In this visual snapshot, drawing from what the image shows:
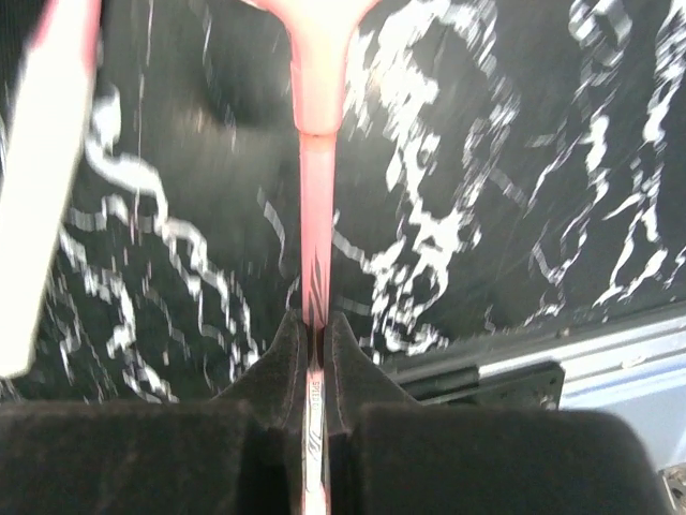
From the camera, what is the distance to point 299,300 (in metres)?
0.277

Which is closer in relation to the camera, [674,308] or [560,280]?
[560,280]

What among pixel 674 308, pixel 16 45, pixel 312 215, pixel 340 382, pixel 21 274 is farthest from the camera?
pixel 674 308

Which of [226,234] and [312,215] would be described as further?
[226,234]

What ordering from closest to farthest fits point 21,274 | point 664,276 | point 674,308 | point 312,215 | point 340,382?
point 340,382, point 312,215, point 21,274, point 664,276, point 674,308

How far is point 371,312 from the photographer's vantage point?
0.968ft

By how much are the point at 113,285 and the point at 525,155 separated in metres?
0.234

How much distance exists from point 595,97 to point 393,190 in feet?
0.369

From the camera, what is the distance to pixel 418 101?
224 millimetres

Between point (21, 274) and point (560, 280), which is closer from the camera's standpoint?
point (21, 274)

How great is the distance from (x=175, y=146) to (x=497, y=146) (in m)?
0.163

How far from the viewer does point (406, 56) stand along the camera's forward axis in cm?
21.1

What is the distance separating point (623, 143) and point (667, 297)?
15.2 centimetres

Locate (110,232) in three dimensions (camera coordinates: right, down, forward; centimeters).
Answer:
(-11.7, -1.3, 22.8)

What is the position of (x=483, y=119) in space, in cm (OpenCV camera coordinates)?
(7.0, -6.9, 23.6)

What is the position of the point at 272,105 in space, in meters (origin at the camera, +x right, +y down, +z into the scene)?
(-0.032, -0.069, 0.210)

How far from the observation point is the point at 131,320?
26.1 centimetres

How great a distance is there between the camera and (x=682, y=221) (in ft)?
0.998

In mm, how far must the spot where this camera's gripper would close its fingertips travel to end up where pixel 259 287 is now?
124

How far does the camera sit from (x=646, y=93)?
247 mm

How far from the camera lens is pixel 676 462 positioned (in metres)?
0.506

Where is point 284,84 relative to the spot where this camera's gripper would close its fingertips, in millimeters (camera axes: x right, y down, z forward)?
(-18, -99, 57)

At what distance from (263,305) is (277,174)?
0.084 metres

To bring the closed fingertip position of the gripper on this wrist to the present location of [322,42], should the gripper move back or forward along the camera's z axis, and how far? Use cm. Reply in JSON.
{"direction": "back", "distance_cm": 5.8}

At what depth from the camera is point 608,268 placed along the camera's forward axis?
31.5cm

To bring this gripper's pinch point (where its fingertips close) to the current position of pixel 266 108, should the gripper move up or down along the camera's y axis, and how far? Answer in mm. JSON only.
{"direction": "up", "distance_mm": 89}

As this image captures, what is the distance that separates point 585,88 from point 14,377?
357 millimetres
